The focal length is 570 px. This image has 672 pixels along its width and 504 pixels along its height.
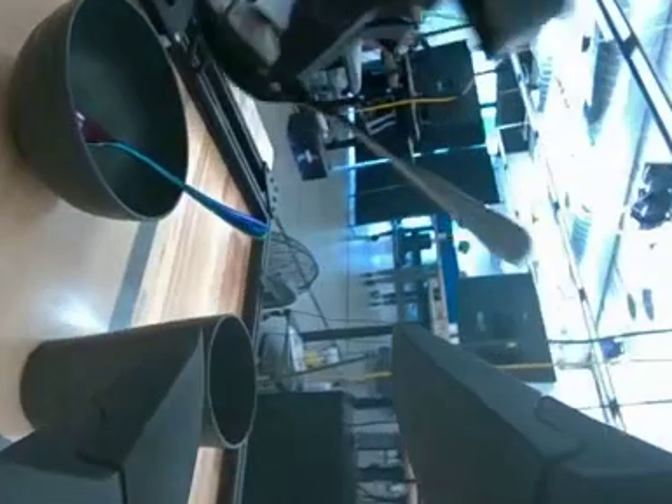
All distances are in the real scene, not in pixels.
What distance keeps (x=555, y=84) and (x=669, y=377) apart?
2436mm

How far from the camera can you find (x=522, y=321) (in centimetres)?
334.5

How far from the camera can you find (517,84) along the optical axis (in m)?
5.122

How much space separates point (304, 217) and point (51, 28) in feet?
14.312

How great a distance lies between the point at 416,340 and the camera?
98mm

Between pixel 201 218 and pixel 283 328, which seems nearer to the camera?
pixel 201 218

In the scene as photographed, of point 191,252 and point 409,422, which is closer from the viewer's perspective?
point 409,422

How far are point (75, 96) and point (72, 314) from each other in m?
0.155

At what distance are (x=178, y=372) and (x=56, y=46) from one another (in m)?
0.277

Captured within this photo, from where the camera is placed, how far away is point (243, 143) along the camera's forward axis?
753 mm

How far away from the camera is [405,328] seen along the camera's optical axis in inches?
4.13

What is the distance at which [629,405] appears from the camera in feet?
13.337

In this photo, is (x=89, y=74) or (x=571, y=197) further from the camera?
(x=571, y=197)

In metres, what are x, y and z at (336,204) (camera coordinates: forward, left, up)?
(4.870, 0.017, 0.401)

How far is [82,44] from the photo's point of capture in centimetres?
36.3

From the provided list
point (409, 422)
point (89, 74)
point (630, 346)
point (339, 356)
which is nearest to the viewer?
point (409, 422)

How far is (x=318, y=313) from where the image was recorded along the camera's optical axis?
3994mm

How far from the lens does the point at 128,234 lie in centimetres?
46.0

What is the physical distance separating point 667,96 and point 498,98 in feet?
4.170

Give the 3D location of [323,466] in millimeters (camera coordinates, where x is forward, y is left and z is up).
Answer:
(2377, 58, -899)

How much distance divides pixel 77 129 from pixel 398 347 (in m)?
0.251

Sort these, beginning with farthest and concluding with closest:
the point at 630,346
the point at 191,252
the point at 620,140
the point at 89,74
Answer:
the point at 620,140, the point at 630,346, the point at 191,252, the point at 89,74

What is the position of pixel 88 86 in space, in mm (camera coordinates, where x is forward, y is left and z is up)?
(383, 178, 119)
